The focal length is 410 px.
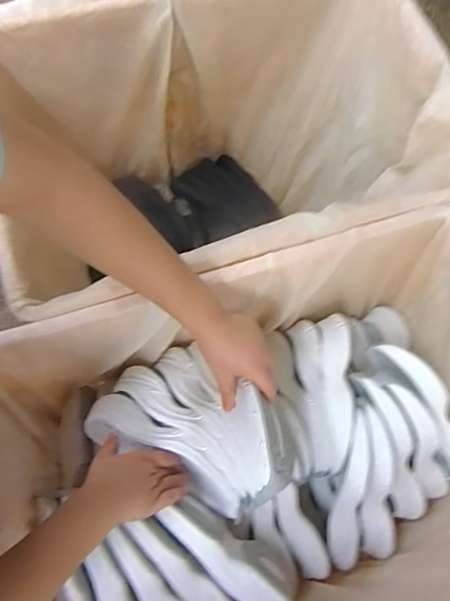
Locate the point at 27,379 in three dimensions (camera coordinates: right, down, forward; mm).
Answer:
(-256, 109, 551)

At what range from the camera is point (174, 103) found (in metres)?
0.836

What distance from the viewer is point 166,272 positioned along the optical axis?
16.32 inches

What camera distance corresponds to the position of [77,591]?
0.455 metres

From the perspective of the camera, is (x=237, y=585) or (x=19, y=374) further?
(x=19, y=374)

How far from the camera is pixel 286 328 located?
2.364 ft

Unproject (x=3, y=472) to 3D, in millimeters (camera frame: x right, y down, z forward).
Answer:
(-253, 203, 469)

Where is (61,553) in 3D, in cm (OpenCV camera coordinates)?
(-14.3, 22.5, 34.4)

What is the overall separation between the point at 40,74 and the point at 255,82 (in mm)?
380

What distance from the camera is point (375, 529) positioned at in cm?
58.6

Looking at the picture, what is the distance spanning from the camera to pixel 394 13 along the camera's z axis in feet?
2.331

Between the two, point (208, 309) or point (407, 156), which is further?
point (407, 156)

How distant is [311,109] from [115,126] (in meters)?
0.381

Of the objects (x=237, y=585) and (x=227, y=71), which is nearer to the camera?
(x=237, y=585)

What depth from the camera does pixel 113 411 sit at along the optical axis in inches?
22.54

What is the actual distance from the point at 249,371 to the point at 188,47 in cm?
58.0

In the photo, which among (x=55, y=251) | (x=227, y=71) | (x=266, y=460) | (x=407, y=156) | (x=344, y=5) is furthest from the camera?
(x=227, y=71)

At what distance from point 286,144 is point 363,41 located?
22.0 centimetres

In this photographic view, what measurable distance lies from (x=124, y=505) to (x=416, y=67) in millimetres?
752

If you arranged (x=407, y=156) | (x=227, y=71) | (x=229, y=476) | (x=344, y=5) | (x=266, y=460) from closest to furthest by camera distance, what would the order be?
(x=266, y=460), (x=229, y=476), (x=407, y=156), (x=344, y=5), (x=227, y=71)

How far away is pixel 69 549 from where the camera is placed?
349 mm

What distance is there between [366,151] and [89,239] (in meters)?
0.622

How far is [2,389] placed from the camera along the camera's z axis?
0.515m
